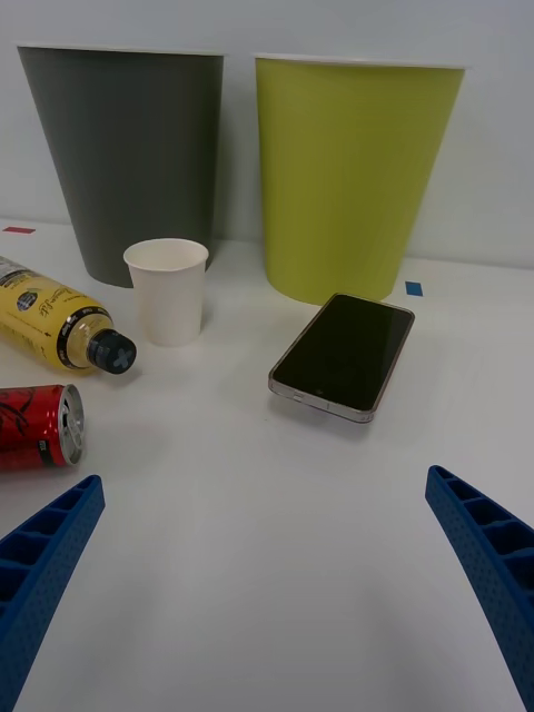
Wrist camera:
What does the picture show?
A white surface holds a dark gray bin, a yellow-green bin, a white cup, a yellow bottle, a red can and a smartphone, with blue gripper fingers at the edges.
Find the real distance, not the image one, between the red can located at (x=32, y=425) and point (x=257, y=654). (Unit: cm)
17.5 cm
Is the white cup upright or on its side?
The white cup is upright.
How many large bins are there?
There are two large bins.
